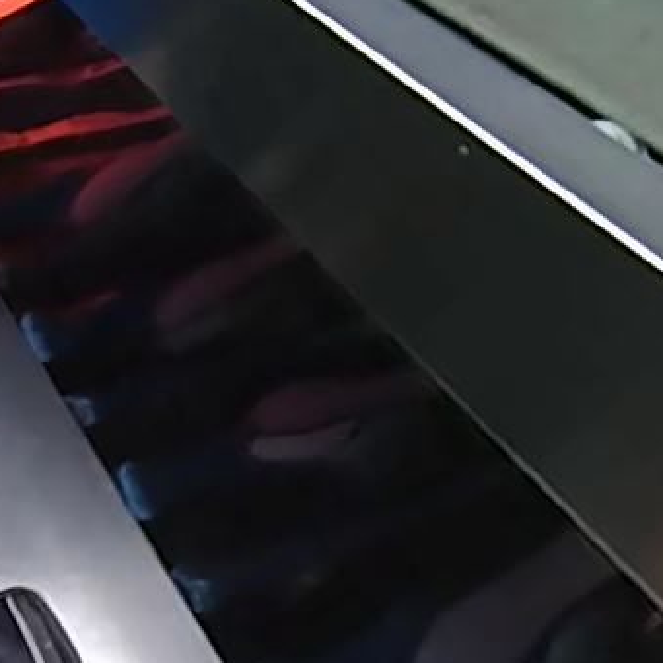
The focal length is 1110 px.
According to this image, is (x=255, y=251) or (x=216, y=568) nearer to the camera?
(x=216, y=568)

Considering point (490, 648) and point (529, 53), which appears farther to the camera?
point (490, 648)

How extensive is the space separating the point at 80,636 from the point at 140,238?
43.0 cm

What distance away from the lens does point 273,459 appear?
0.813 m

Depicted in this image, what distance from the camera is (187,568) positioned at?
0.786m

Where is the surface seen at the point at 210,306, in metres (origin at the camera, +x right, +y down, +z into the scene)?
(-0.107, -0.022, 0.979)

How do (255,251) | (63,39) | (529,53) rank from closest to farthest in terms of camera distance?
(529,53) < (255,251) < (63,39)

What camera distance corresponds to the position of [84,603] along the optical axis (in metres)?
0.685

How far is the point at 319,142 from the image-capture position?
710mm

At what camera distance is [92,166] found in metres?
1.158

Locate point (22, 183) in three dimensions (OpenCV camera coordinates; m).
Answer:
(-0.330, -0.157, 1.151)

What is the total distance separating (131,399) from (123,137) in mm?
384

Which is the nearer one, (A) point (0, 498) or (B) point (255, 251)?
(A) point (0, 498)

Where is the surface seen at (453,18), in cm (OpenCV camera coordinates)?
(4.7, -11.9, 42.2)

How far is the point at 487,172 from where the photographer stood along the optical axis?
693mm

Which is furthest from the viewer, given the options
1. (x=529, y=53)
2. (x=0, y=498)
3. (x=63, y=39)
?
(x=63, y=39)

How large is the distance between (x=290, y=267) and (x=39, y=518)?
0.345m

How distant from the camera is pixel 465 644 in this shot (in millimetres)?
740

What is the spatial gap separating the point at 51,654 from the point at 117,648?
0.138ft

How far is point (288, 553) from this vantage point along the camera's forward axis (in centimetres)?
79.9

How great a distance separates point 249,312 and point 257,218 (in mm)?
97

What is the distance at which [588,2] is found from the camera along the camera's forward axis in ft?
1.519

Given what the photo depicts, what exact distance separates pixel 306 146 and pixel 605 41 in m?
0.308
